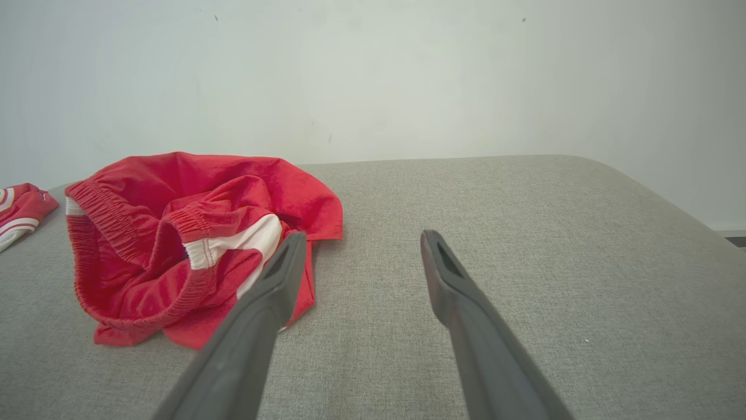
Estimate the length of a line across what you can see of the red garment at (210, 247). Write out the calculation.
Real size ≈ 20.7 cm
Opposite edges: (75, 261), (341, 234)
Apparent size = √((341 - 75)² + (261 - 234)²) = 267 px
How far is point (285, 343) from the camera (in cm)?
20.4
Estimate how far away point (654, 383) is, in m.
0.17
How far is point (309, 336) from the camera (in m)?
0.21
